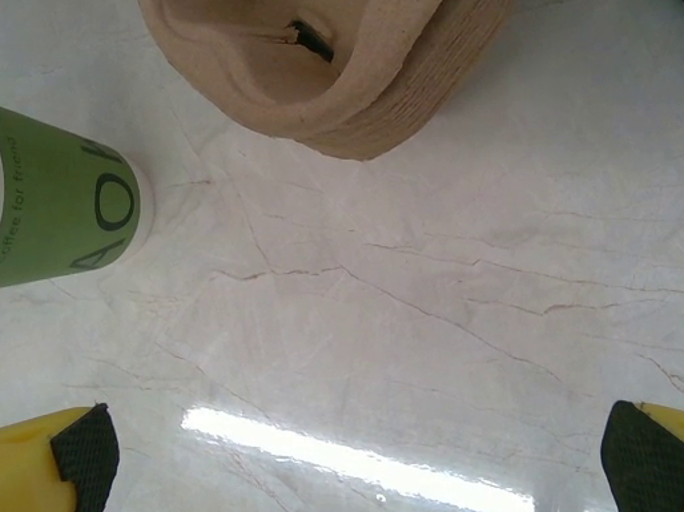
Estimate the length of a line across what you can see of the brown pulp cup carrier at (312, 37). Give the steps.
Real size ~ 10.8 cm
Endpoints: (155, 37), (491, 37)
Apparent size = 491 - 155 = 336 px
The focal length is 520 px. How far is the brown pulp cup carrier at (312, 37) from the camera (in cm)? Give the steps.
Distance = focal length * real size / apparent size = 520 * 10.8 / 336 = 16.7 cm
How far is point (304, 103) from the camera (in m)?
0.143
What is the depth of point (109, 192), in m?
0.239
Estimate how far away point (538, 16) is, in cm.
21.8
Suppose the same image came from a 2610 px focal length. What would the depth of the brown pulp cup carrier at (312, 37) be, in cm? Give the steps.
Distance = focal length * real size / apparent size = 2610 * 10.8 / 336 = 83.9 cm
